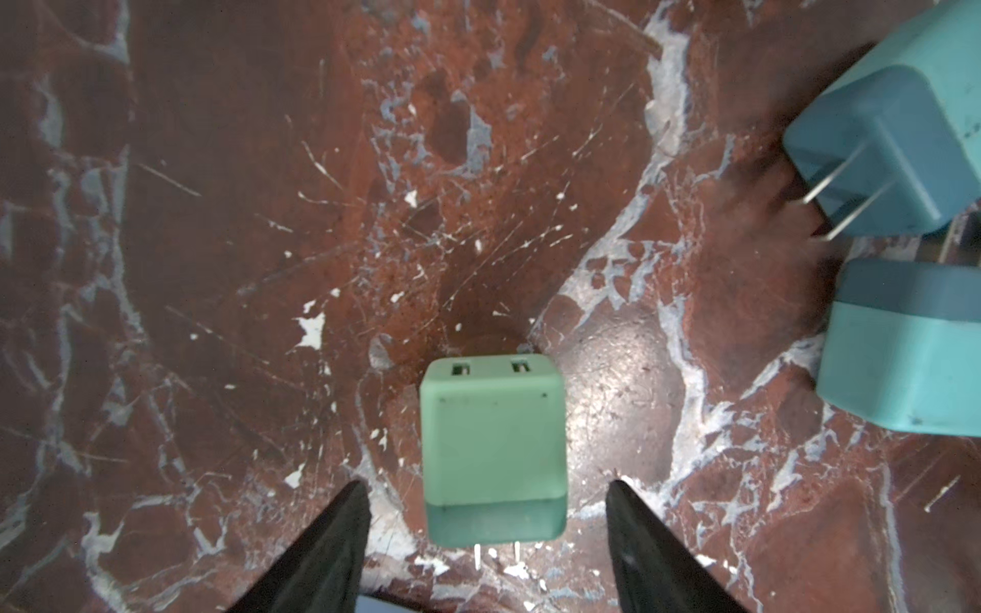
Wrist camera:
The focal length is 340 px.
Setting something down next to the mint-green USB charger plug near <493, 441> but not between the mint-green USB charger plug near <493, 441> and the teal plug near <897, 143>, which side of the mint-green USB charger plug near <493, 441> should it go, left or right?
Answer:
left
If a cover slid in from the right edge of the image, would the teal plug near <897, 143> be hidden before or after the mint-green USB charger plug near <493, 441>?
Answer:
before
